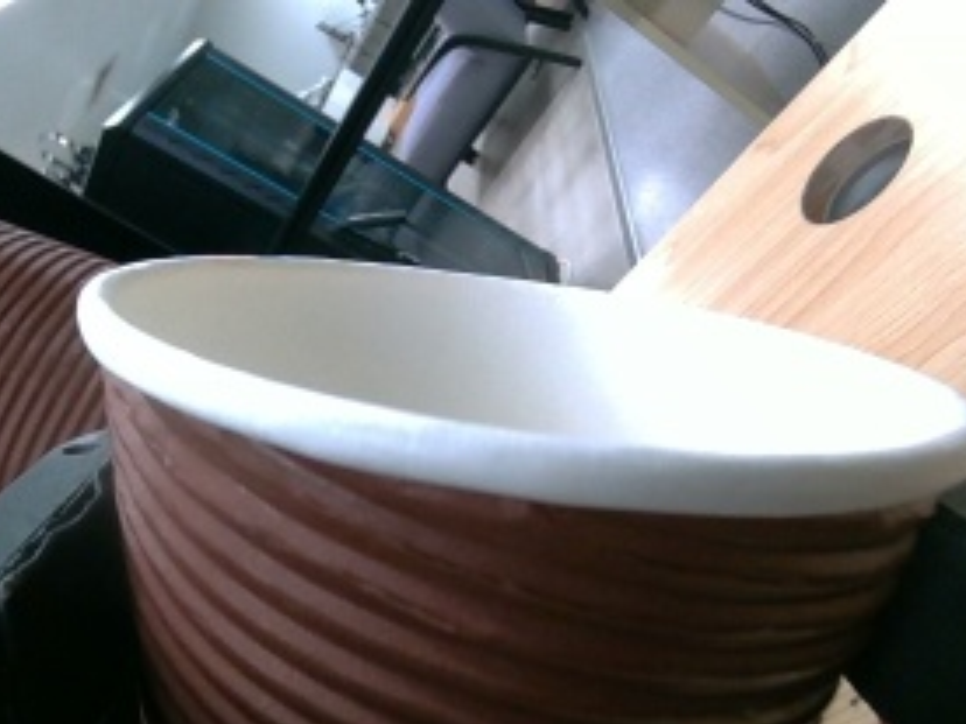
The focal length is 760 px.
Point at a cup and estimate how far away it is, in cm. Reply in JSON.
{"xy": [512, 578], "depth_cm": 4.9}
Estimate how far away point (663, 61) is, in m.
2.218
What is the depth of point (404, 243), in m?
1.725
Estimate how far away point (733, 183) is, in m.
0.394
